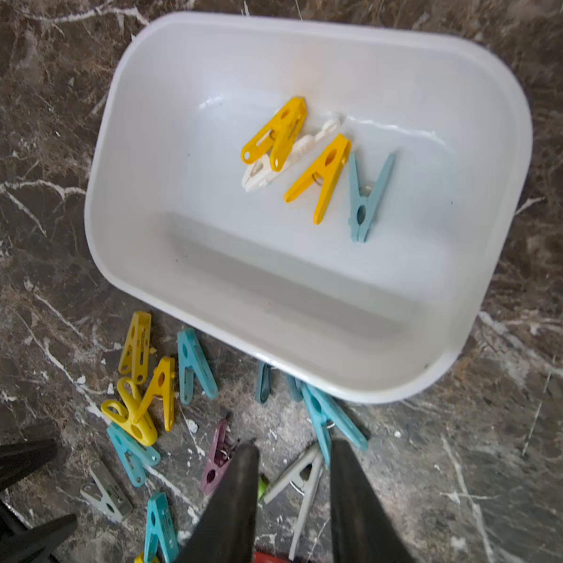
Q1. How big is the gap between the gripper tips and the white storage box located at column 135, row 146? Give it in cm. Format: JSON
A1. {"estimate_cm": 22.6}

